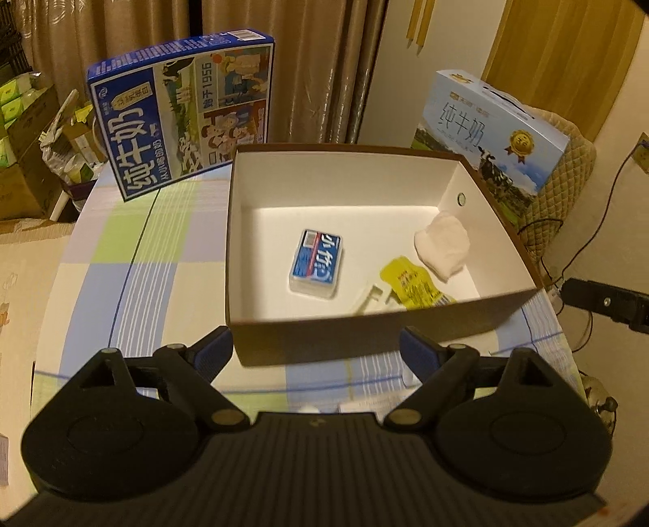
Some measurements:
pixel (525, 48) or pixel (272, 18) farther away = pixel (272, 18)
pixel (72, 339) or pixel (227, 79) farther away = pixel (227, 79)
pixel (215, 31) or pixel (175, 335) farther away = pixel (215, 31)
